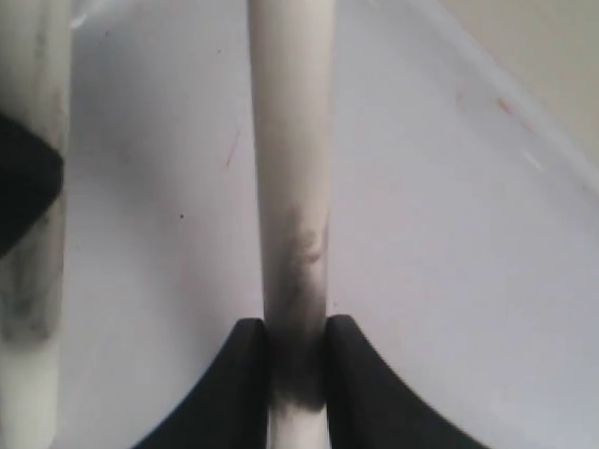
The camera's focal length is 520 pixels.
Query: Measure how far the point at x=352, y=93 and the tray floor seen at x=456, y=242 are from each other.
[A] 36 millimeters
[B] 59 millimeters
Result: B
Query: The tray floor seen at x=456, y=242 is how far from the camera?
[A] 173 millimeters
[B] 72 millimeters
[C] 111 millimeters
Result: A
Query: How far is the point at x=192, y=114 away from the point at x=540, y=306?
[A] 282 millimeters
[B] 130 millimeters
Result: B
Query: How far off is the point at x=192, y=114 from whoever took this picture?
[A] 109 millimeters
[B] 160 millimeters
Result: B
Query: Let me know the depth of the point at x=401, y=15.
[A] 89 millimeters
[B] 168 millimeters
Result: B
